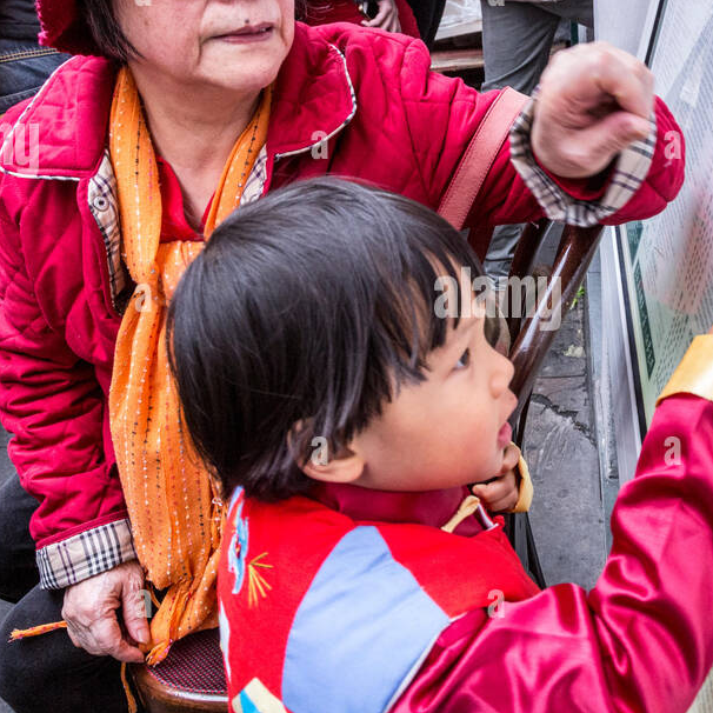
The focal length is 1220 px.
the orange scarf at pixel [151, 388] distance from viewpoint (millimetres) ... 1113
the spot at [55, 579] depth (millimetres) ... 1162
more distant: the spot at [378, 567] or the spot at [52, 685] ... spot at [52, 685]
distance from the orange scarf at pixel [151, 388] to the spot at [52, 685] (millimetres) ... 335
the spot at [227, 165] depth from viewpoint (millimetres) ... 1128
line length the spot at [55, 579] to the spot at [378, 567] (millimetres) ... 496
